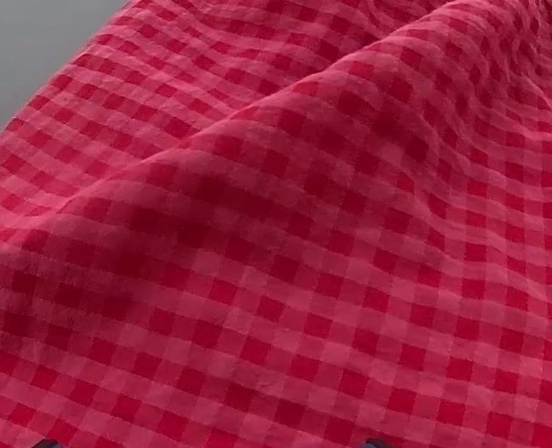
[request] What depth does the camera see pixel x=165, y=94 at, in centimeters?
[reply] Approximately 22.1 cm.
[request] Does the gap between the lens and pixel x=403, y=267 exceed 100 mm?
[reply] Yes.
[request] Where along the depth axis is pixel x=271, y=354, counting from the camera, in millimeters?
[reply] Approximately 164 mm.
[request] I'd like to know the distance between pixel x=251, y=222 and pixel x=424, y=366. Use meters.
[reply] Approximately 0.071 m.
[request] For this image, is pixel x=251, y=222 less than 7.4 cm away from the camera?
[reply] No.
